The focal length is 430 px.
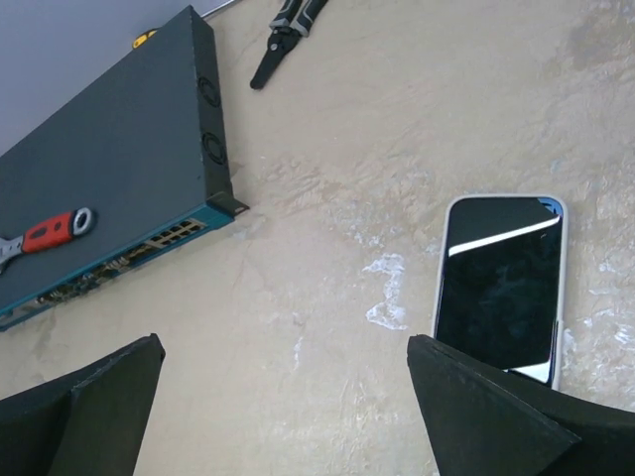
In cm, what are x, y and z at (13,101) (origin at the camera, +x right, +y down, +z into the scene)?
(-50.1, -22.5, 67.6)

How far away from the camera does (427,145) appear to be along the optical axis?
35.3 cm

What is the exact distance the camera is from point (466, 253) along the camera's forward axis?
300 millimetres

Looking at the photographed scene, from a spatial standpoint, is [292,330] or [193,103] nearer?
[292,330]

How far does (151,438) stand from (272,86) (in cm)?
37.9

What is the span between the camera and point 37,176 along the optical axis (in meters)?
0.587

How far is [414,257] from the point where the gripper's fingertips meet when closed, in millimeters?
202

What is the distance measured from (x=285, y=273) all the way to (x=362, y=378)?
0.375 ft

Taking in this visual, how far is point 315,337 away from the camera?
35.0 centimetres

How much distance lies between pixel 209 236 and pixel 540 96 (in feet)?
1.036

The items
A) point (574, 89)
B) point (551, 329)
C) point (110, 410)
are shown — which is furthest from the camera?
point (574, 89)

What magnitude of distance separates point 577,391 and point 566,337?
3.1cm

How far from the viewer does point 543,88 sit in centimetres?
32.2

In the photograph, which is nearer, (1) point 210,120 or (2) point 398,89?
(2) point 398,89

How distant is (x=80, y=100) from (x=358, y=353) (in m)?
0.528

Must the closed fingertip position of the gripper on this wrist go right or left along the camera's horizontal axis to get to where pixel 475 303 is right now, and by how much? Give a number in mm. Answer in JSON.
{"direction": "right", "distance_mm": 114}

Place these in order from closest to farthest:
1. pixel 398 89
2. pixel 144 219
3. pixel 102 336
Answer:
pixel 398 89
pixel 144 219
pixel 102 336

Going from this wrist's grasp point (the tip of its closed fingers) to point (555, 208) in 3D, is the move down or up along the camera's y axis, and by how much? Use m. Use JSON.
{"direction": "up", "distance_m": 0.047}

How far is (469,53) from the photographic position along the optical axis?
36.0 centimetres

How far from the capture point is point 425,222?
1.098ft

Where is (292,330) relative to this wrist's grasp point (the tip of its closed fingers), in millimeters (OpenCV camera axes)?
(-11, 50, 215)

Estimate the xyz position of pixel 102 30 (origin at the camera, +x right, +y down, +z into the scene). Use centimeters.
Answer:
(-30.0, -29.1, 58.4)

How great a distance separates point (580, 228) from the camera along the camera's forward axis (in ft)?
0.927

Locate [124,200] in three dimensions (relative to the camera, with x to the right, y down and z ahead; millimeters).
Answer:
(-213, -41, 463)

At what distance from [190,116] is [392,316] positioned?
0.967 ft

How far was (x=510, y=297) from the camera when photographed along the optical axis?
27.9cm

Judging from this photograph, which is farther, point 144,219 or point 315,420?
point 144,219
